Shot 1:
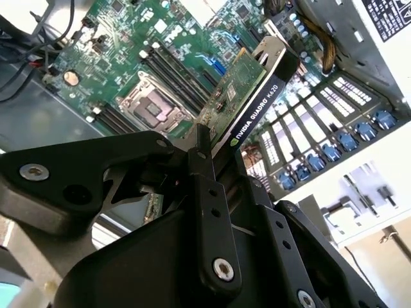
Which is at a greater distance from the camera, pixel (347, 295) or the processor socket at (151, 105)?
the processor socket at (151, 105)
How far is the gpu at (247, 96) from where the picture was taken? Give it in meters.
0.126m
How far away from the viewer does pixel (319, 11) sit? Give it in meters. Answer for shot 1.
0.266m
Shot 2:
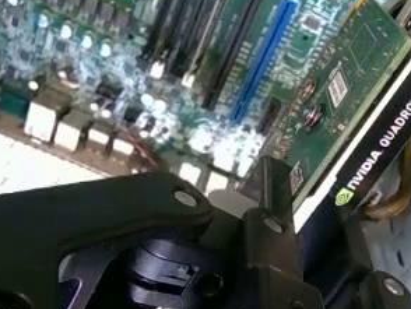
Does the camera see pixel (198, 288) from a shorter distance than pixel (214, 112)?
yes
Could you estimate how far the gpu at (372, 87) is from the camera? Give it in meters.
0.127m
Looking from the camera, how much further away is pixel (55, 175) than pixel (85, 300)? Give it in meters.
0.273m
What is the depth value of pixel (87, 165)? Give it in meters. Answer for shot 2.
0.388m
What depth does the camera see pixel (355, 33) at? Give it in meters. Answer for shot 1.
0.219m
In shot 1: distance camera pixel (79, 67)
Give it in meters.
0.359m
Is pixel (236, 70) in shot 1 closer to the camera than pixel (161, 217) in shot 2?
no
